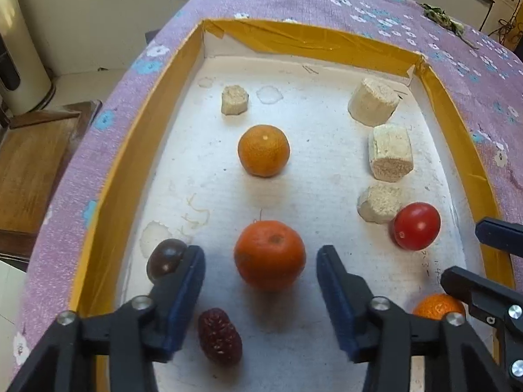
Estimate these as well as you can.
Operator: How broad is the round orange mandarin near x=270, y=254?
Robot: 3.4 centimeters
Operator: I want to know how far the round orange mandarin near x=270, y=254 is from the camera.
Robot: 11.7 centimeters
Operator: Measure the shallow yellow-rimmed white tray near x=355, y=43 to the round orange mandarin near x=270, y=254, straight line.
Robot: 21.8 centimeters
